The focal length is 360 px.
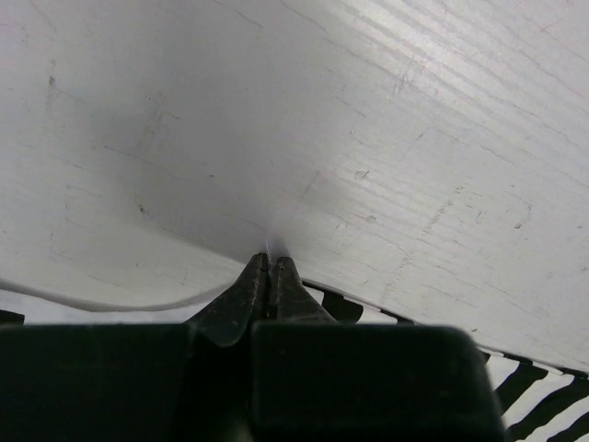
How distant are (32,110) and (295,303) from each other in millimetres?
103

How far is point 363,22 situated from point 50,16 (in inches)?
3.45

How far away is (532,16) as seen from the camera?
0.327 feet

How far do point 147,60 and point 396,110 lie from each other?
78 millimetres

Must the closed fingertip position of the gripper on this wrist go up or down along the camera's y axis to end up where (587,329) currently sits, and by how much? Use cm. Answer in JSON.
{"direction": "down", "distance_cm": 3.4}

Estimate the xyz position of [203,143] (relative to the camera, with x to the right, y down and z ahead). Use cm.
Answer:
(-2.8, -2.7, 12.1)

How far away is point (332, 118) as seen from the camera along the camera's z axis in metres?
0.116

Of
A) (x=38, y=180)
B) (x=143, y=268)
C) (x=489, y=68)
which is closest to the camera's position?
(x=489, y=68)

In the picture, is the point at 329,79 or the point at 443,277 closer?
the point at 329,79

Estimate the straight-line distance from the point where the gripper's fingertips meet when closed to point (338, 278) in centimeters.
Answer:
2.9

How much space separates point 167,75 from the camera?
4.28 inches

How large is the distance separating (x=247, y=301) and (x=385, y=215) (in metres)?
0.068

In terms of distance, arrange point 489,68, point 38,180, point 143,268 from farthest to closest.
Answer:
point 143,268, point 38,180, point 489,68

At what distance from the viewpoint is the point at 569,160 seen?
124mm

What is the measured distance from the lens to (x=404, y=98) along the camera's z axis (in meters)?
0.112

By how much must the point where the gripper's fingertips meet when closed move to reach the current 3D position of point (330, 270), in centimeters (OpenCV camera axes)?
(2.4, 0.3, 0.3)

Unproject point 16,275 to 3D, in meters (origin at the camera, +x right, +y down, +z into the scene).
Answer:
(-0.118, 0.022, 0.155)

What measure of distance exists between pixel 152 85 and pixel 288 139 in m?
0.045

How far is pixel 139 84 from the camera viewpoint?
0.110 meters

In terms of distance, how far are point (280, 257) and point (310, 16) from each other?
81 mm

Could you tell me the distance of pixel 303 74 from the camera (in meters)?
0.108

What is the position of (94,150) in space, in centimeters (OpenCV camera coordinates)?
(-6.6, -2.5, 12.2)

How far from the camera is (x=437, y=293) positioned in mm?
161

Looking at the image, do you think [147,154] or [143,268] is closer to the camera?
[147,154]

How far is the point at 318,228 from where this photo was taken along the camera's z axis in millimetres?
141

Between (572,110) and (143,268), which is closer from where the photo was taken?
(572,110)

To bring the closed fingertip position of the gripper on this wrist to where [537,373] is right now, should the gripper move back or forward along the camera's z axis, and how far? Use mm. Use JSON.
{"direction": "forward", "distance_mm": 44}
